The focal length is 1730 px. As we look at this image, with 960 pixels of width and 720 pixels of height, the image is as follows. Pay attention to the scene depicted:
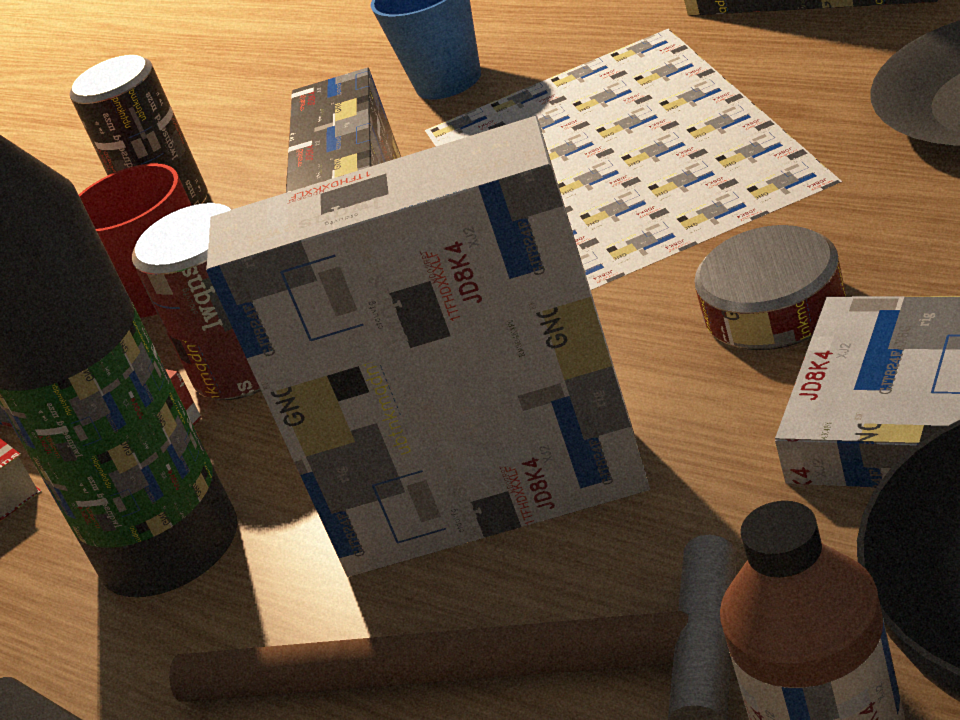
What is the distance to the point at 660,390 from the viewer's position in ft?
3.305

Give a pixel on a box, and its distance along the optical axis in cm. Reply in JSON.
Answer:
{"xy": [429, 347], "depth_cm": 87.3}

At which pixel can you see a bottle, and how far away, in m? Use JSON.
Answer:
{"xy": [806, 625], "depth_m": 0.680}

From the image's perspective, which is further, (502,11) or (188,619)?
(502,11)

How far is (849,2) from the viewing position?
4.295 ft

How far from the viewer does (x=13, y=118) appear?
1.607m

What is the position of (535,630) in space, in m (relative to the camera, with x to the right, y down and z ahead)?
(0.027, 0.132, 0.844)

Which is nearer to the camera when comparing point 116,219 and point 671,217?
point 671,217

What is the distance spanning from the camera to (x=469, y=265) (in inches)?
33.40

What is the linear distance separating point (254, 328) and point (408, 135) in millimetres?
524

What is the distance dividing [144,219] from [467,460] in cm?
39.6

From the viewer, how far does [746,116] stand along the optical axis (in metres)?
1.227

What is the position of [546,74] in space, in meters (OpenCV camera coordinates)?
(0.053, -0.225, 1.368)

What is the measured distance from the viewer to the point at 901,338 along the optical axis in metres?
0.932

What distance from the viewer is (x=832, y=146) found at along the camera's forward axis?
1163mm

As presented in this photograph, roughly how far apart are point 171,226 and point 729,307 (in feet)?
1.184

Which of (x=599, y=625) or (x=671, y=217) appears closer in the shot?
(x=599, y=625)

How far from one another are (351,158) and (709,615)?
455 millimetres

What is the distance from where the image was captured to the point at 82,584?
3.342 ft
